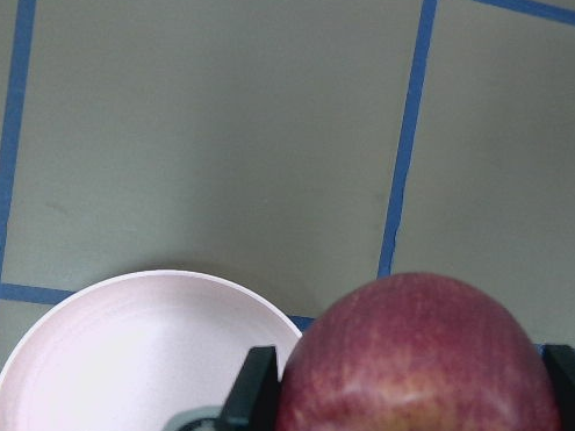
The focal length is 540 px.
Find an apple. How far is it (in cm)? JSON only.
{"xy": [418, 414], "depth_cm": 11.4}
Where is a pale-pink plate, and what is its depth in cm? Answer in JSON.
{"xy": [142, 347], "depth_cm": 34.3}
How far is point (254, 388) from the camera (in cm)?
12.4
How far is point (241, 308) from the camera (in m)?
0.339
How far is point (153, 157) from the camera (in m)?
0.340
